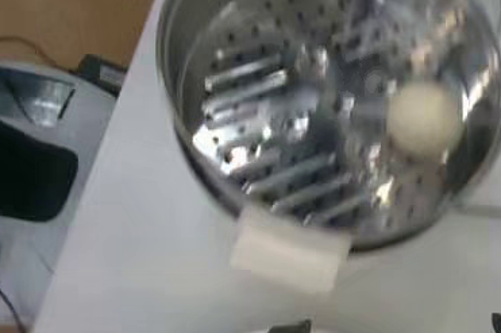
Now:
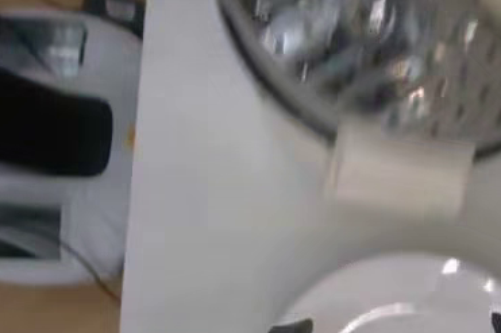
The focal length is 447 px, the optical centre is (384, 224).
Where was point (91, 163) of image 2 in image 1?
[45, 207]
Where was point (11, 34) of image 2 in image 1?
[1, 82]
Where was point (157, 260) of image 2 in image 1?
[76, 305]
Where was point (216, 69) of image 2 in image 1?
[172, 146]
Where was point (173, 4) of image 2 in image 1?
[147, 89]
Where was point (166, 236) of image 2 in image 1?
[91, 284]
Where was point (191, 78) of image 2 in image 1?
[148, 151]
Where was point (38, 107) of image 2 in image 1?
[6, 150]
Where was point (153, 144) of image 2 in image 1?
[100, 201]
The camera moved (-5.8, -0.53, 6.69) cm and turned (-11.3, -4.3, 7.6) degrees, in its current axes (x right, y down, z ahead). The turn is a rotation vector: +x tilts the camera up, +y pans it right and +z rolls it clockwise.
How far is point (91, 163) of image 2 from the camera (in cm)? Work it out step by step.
In image 1: (45, 207)
Lens distortion: small
Without the rotation = (45, 207) rotated by (11.3, 4.3, -7.6) degrees = (85, 162)
Disparity in x = 85 - 91 = -6 px, too small to triangulate
Depth by eye ≈ 89.3 cm
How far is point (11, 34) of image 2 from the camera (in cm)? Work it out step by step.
In image 1: (1, 82)
Lens distortion: small
Without the rotation = (1, 82) rotated by (11.3, 4.3, -7.6) degrees = (10, 43)
Disparity in y = 43 - 34 = 9 px, too small to triangulate
Depth by eye ≈ 94.1 cm
